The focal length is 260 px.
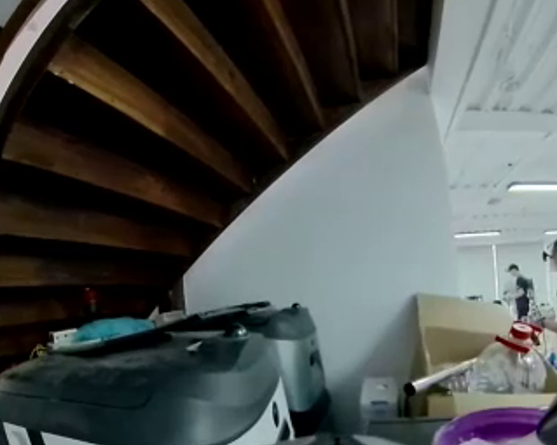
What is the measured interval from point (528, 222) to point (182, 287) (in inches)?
211.85

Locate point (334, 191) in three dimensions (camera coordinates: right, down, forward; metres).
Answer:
(0.305, -0.182, 1.490)

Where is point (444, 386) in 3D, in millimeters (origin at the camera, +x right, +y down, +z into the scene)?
(469, 451, 550)

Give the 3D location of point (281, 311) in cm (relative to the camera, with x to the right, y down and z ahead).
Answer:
(0.7, 35.9, 103.8)

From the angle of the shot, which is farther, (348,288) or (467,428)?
(348,288)

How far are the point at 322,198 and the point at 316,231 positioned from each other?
0.19m

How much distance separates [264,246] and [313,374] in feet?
2.63

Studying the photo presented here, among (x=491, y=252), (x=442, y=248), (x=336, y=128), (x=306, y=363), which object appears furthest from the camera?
(x=491, y=252)

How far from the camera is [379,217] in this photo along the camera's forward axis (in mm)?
1389

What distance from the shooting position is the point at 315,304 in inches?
55.08

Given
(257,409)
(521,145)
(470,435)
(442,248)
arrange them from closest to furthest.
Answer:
(470,435), (257,409), (442,248), (521,145)

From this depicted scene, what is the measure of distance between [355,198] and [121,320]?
122.7cm

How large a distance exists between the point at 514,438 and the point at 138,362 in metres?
0.50

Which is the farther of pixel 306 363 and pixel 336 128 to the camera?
pixel 336 128

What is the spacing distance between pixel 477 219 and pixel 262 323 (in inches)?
179.05

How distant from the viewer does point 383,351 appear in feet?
3.99

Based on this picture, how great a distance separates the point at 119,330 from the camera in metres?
0.57

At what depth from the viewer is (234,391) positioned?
0.33 meters

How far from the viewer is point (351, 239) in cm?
140.7

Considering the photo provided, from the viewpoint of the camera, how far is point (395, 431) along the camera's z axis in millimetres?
372

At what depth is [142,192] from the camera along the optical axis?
1128 mm

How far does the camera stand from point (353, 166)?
58.51 inches

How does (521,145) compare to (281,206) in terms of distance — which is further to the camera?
(521,145)
